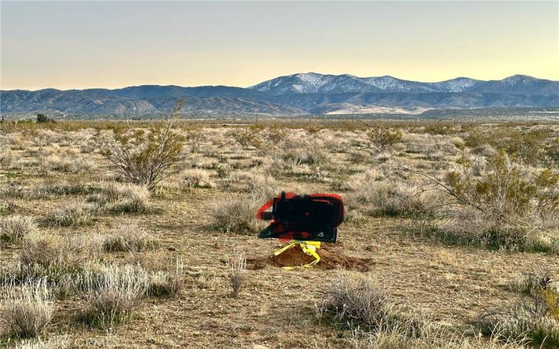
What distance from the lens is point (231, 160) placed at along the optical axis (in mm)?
21203

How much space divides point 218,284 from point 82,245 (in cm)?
213

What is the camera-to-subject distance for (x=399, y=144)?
28875mm

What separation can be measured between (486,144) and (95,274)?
25700 millimetres

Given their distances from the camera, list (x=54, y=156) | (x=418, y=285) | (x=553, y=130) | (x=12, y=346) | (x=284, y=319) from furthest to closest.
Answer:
1. (x=553, y=130)
2. (x=54, y=156)
3. (x=418, y=285)
4. (x=284, y=319)
5. (x=12, y=346)

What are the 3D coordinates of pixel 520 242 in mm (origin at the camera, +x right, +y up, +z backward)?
(4143, -1173, -7801)

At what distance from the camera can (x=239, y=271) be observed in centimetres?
568

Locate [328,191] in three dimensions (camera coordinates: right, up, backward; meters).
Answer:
(1.43, -0.51, -13.38)

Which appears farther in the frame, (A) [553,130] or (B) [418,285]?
(A) [553,130]

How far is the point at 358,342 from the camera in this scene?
163 inches

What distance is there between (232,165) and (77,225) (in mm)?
10732

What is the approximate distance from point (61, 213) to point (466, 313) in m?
7.74

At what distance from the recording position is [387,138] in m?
26.6

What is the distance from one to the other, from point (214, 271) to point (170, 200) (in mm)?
5826

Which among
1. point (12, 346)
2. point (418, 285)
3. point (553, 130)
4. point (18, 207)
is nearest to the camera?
point (12, 346)

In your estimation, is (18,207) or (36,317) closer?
(36,317)

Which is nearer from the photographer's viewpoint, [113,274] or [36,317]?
[36,317]

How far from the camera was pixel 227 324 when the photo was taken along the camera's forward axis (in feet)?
15.2

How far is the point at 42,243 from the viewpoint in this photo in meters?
6.31

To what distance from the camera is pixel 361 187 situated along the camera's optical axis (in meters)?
12.7

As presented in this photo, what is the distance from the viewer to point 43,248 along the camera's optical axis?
20.0ft

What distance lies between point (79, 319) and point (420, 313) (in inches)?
140

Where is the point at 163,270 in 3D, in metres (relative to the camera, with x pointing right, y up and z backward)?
(-1.56, -1.30, -6.11)
